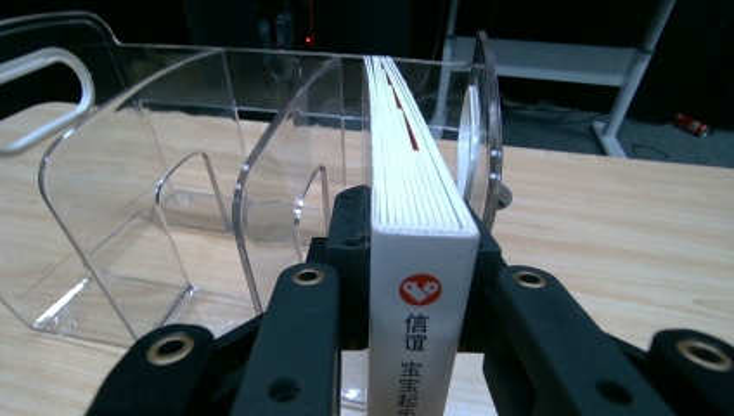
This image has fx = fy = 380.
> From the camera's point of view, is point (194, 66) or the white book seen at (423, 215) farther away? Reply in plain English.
That would be point (194, 66).
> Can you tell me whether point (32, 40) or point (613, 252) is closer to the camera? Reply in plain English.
Should be point (32, 40).
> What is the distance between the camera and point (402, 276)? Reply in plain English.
Roughly 70 mm.
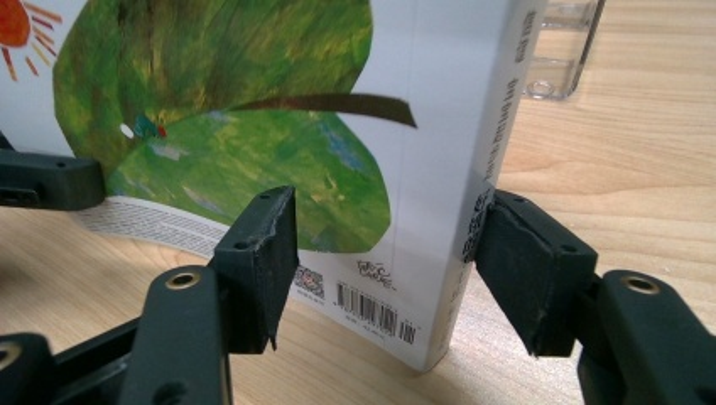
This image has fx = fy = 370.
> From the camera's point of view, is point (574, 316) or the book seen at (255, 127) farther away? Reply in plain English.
That would be the book seen at (255, 127).
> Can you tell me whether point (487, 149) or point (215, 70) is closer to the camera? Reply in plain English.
Should be point (487, 149).
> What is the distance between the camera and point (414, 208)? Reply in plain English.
Roughly 83 mm.
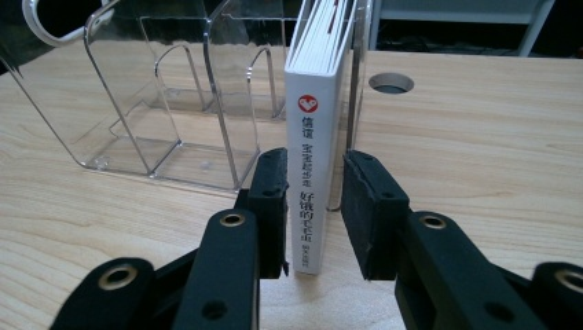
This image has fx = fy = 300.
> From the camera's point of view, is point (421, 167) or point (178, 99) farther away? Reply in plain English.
That would be point (178, 99).
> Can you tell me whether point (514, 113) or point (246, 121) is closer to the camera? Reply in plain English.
Should be point (246, 121).
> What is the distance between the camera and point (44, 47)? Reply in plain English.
Roughly 224 mm.
